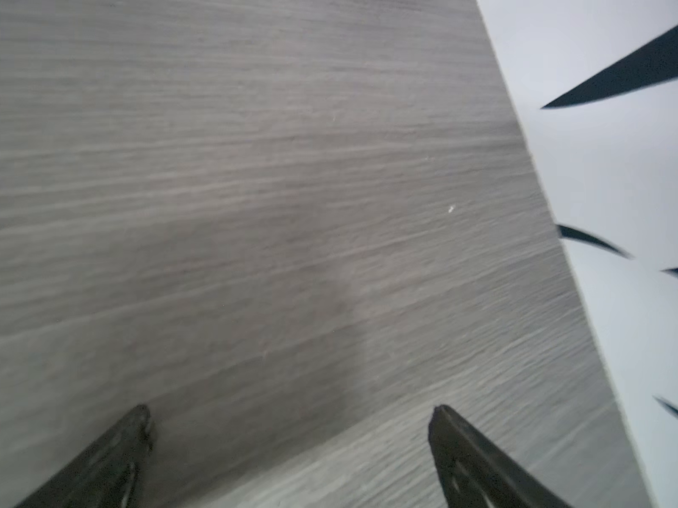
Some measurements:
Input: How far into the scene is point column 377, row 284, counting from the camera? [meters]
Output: About 0.143 m.
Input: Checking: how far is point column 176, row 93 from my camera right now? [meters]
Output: About 0.117 m.
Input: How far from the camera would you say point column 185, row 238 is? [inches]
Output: About 4.2 in.
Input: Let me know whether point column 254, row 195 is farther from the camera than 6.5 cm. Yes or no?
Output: Yes.
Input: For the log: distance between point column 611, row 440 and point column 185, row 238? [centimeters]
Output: About 26.5 cm.
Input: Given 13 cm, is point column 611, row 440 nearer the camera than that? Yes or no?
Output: No.
